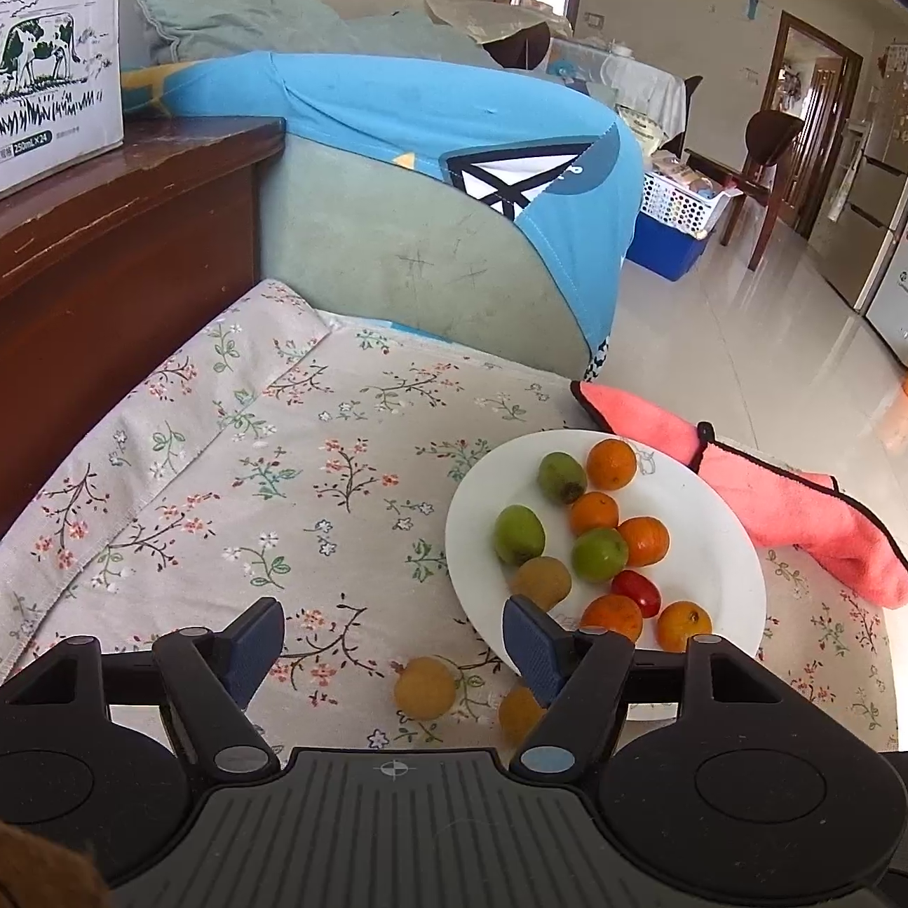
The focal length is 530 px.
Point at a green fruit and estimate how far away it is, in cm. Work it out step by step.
Location: (518, 533)
Endpoints: (494, 546), (540, 523)
Apparent span = √((540 − 494)² + (546 − 523)²) = 51 px
Physical span ≈ 2.8 cm
Depth = focal length × physical span / apparent span = 530 × 2.8 / 51 = 29.1 cm
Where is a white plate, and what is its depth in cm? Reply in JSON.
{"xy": [712, 567], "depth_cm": 28.3}
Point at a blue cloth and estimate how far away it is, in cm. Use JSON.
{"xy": [432, 118], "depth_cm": 32.1}
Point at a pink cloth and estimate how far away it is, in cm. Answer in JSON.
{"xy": [782, 507], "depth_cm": 30.1}
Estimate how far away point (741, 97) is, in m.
2.66
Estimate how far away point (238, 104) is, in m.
0.35
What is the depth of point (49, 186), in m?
0.21
